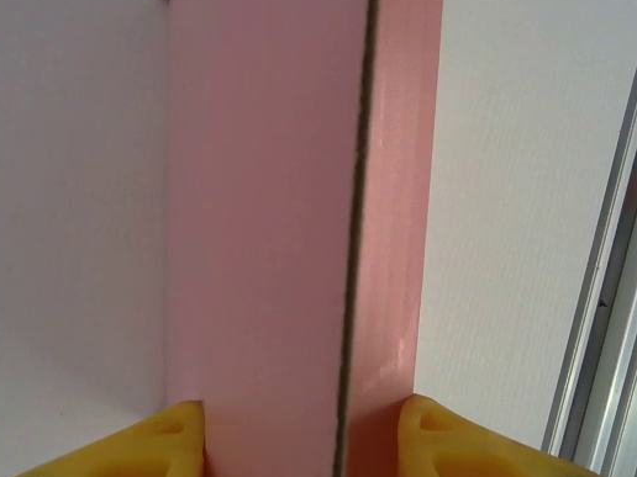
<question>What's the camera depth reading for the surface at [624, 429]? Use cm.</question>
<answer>26.7</answer>
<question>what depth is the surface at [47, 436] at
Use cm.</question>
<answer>15.5</answer>
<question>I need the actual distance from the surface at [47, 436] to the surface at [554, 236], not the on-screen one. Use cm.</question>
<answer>22.8</answer>
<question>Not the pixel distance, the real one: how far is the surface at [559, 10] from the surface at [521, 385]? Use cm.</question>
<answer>17.4</answer>
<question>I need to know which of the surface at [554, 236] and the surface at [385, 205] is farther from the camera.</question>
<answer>surface at [554, 236]</answer>
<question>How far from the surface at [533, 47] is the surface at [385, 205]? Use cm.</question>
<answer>18.3</answer>
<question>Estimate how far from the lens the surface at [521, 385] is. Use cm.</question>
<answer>23.8</answer>
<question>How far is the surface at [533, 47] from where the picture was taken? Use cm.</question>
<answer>21.6</answer>
